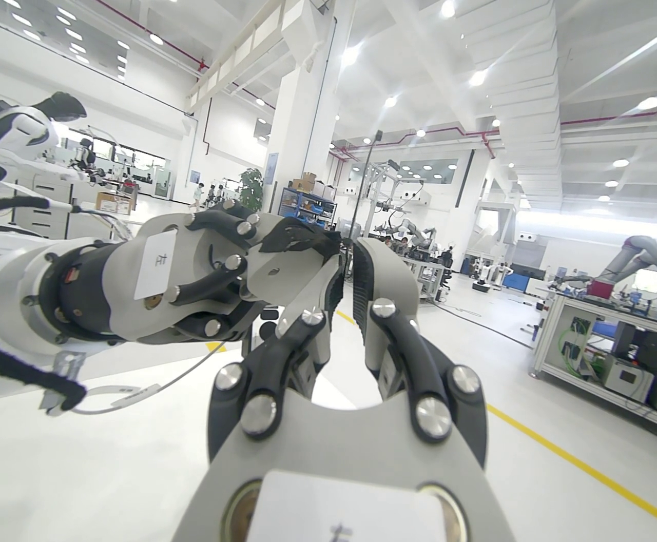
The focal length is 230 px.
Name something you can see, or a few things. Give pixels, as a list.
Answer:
- thin black zip tie (379,135)

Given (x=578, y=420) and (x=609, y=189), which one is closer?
(x=578, y=420)

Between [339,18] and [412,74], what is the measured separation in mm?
1834

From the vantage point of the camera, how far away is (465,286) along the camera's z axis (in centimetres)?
662.2

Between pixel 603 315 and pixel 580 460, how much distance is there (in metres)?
1.494

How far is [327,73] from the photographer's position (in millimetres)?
4790

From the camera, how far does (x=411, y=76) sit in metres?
5.181

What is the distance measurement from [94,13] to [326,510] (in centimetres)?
907.7

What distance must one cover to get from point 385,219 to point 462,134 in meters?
3.662

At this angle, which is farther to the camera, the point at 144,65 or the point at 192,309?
the point at 144,65

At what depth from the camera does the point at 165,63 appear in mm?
6400

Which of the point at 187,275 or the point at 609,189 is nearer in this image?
the point at 187,275

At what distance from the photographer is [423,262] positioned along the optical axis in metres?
3.843

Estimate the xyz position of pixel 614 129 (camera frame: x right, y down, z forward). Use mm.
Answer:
(5298, -2477, 4527)

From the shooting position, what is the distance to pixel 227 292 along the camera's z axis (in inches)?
4.85

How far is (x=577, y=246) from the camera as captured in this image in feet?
19.912

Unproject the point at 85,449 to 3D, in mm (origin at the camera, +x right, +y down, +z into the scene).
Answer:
(-354, 264, 304)

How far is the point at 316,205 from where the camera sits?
5079 millimetres
